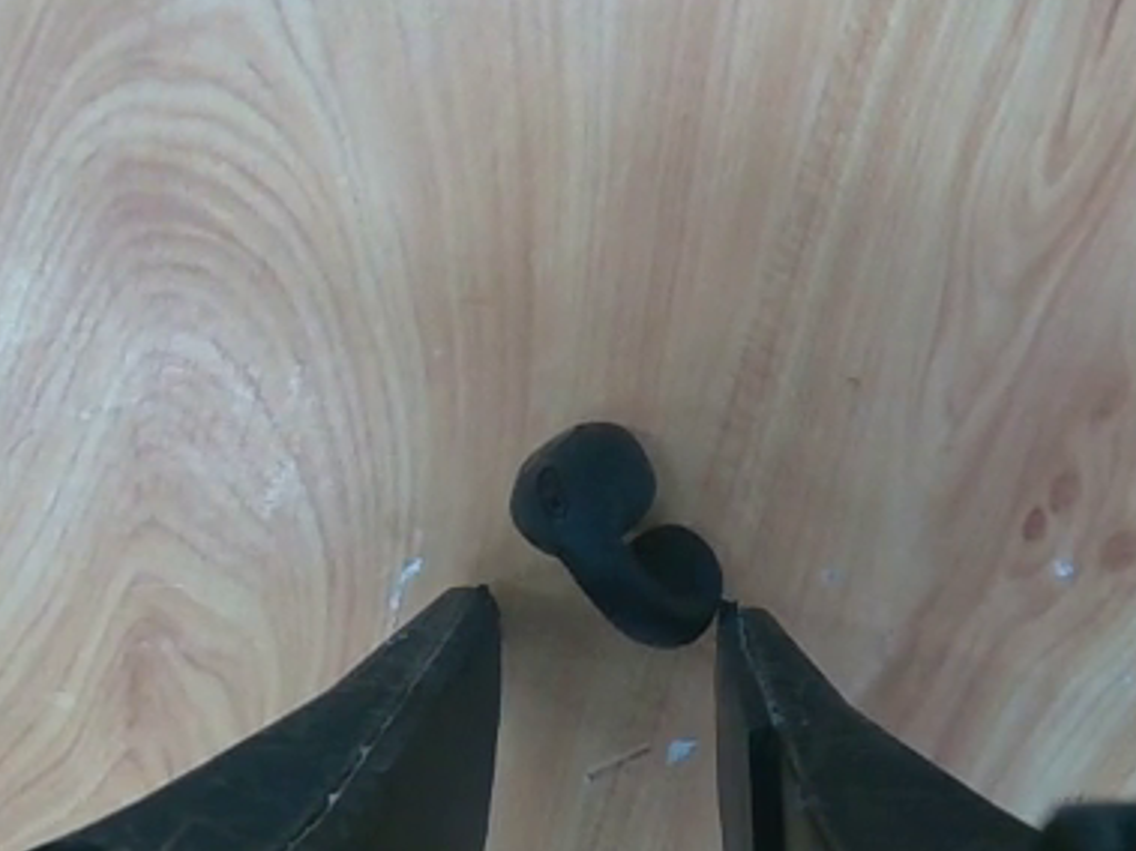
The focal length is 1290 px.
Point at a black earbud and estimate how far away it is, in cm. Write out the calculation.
Location: (651, 582)
Edge pixels: (548, 442), (685, 642)
Size in pixels = √((685 − 548)² + (642 − 442)²) = 242 px
Real size ≈ 2.9 cm
Depth = focal length × real size / size in pixels = 1290 × 2.9 / 242 = 15.5 cm
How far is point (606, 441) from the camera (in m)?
0.145
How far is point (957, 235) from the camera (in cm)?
14.2
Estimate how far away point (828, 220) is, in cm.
14.1
